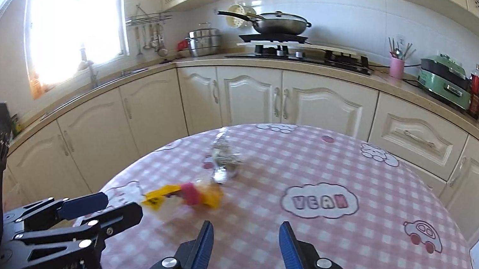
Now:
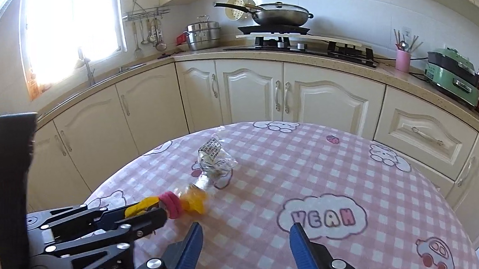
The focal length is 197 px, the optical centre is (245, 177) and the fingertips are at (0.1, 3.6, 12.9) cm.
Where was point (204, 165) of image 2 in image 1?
[220, 158]
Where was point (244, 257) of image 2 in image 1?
[253, 232]
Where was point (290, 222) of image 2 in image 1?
[292, 205]
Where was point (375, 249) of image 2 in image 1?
[366, 227]
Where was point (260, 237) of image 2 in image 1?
[267, 216]
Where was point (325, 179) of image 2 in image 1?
[321, 171]
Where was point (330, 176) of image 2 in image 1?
[326, 169]
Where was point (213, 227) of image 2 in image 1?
[225, 208]
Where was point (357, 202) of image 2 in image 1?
[349, 190]
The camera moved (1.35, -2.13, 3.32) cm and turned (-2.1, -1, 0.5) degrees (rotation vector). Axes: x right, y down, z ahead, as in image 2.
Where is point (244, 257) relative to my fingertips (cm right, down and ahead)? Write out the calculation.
Match in image 1: (253, 232)
Lens distortion: too large to triangulate
Depth by eye ≈ 16.2 cm
Right of the camera ≈ 0.0 cm
Down from the camera ≈ 7.0 cm
From the fingertips = (right, down, depth) - fingertips = (0.0, 7.0, 16.2) - (0.1, 3.6, 12.9) = (-0.1, 3.4, 3.3) cm
Between the fingers? no
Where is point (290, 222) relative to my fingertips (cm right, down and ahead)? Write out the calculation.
Match in image 1: (292, 205)
Lens distortion: small
Without the rotation = (292, 205) rotated by (2.1, 1, -0.5) degrees = (296, 197)
Shift in y = 197 - 222 = -25 px
Pixels from centre = 197 - 177 = 20 px
Depth = (focal length * move down - pixels from centre * move ahead) / shift = (197 * (-2.13) - 20 * 3.32) / (-25) = (-419.61 - 66.4) / (-25) = -486.01 / (-25) = 19.4 cm
Right of the camera ≈ 4.7 cm
Down from the camera ≈ 4.7 cm
From the fingertips = (right, down, depth) - fingertips = (4.7, 4.7, 19.4) - (0.1, 3.6, 12.9) = (4.6, 1.1, 6.5) cm
Between the fingers? no
